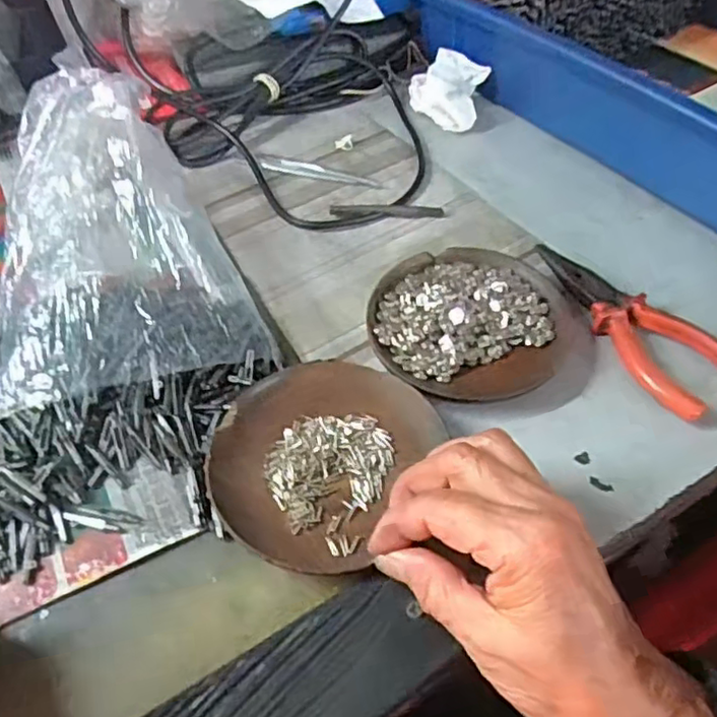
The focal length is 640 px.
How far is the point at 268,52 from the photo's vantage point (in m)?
0.54

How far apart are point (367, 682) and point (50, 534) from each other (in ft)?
0.53

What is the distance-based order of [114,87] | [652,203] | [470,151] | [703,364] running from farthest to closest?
[470,151], [652,203], [114,87], [703,364]

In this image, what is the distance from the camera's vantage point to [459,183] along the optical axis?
478mm

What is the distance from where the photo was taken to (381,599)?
27.4 centimetres

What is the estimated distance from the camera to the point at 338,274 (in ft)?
1.38

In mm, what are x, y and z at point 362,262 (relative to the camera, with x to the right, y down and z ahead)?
(2, -63, 425)

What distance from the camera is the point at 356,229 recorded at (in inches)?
17.64

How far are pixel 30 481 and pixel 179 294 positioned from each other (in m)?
0.12

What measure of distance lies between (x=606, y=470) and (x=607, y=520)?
0.092 ft

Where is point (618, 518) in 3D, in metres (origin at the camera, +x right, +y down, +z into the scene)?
(0.124, 0.076, 0.306)

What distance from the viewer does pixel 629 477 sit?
31.9 cm

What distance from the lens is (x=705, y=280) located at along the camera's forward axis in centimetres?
40.2

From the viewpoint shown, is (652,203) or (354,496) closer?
(354,496)

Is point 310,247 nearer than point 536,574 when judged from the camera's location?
No

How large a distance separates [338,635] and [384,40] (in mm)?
512

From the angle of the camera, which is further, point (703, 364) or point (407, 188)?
point (407, 188)

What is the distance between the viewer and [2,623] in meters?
0.28

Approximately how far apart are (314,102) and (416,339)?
0.30 meters

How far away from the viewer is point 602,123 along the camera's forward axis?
0.48 meters

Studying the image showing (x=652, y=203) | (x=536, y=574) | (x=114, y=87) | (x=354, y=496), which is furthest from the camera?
(x=652, y=203)

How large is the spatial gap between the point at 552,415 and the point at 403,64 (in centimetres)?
38.4

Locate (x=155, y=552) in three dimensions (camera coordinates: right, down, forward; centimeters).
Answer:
(-9.4, 9.0, 30.0)
